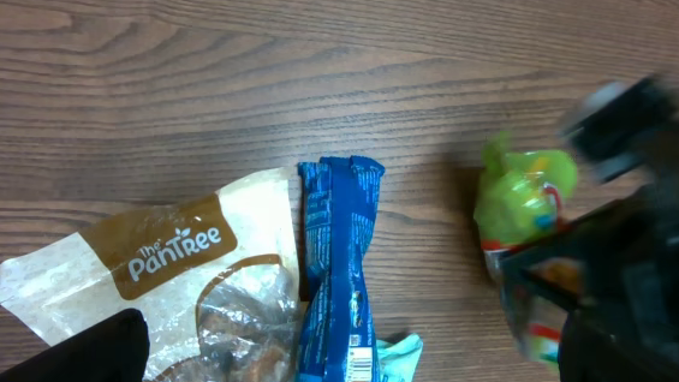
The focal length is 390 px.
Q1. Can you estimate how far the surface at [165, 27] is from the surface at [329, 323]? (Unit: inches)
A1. about 9.0 inches

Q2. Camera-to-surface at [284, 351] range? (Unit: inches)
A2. about 9.9 inches

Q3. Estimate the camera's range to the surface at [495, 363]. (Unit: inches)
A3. about 12.2 inches

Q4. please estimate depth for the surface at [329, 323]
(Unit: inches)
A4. about 9.0 inches

